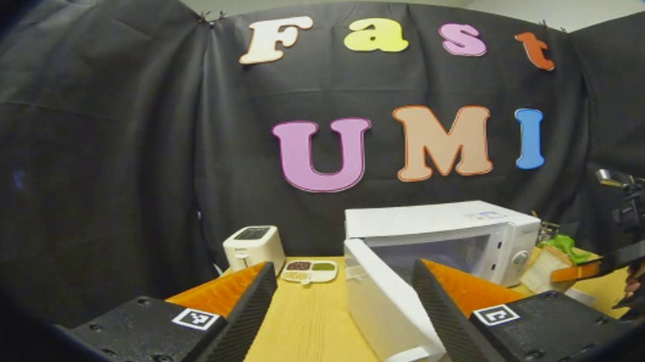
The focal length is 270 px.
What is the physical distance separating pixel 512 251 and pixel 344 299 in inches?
17.27

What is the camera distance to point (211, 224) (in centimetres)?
88.3

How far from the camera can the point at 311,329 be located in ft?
1.600

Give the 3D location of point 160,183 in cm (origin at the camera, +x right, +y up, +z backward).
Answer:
(-53.5, -1.5, -73.6)

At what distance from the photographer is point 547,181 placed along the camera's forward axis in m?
0.786

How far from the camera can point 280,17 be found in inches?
31.81

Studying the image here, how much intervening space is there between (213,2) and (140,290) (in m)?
2.083

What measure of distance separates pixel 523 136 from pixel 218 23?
4.432ft

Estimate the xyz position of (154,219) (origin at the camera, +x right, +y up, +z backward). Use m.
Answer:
(-0.547, -0.149, -0.709)

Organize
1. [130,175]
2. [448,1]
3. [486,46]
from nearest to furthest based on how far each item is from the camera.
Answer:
1. [130,175]
2. [486,46]
3. [448,1]

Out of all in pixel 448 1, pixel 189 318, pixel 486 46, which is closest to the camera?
pixel 189 318

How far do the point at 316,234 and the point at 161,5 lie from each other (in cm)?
112.3

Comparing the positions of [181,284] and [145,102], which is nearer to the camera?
[145,102]

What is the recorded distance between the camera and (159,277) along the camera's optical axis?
2.287ft

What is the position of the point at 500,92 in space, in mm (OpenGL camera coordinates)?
(690, 387, -778)

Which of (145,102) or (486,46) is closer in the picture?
(145,102)

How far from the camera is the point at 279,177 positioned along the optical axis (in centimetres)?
85.8

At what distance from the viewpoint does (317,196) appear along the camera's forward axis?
2.811ft

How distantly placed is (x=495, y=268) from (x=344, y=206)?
1.708 ft

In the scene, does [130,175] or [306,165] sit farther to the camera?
[306,165]

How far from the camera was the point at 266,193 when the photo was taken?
2.841 ft

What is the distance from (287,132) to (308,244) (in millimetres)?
440

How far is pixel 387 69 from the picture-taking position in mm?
802
